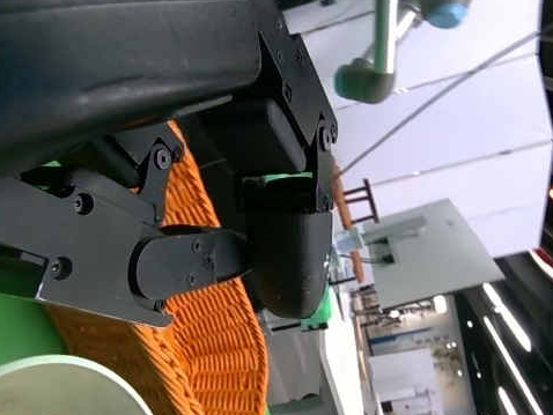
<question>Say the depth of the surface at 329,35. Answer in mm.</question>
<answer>1795 mm.</answer>
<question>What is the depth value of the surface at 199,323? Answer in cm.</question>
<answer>45.8 cm.</answer>
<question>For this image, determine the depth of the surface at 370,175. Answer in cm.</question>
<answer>203.5 cm.</answer>
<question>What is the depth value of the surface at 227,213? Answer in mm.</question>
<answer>894 mm.</answer>
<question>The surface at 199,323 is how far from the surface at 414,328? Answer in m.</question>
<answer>5.233 m.</answer>
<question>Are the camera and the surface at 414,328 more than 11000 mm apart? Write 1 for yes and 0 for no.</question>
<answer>0</answer>
